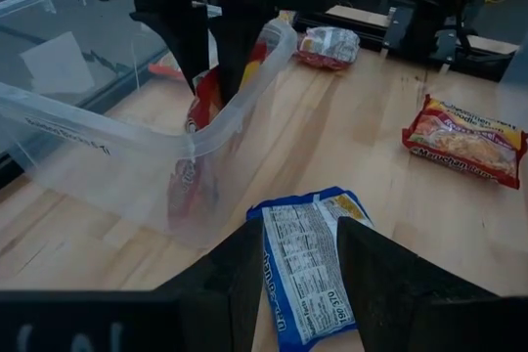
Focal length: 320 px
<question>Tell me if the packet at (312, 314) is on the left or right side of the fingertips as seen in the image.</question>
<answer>Right</answer>
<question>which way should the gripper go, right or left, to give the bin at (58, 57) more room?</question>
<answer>Right</answer>
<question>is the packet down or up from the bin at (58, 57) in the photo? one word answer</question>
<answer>Down</answer>
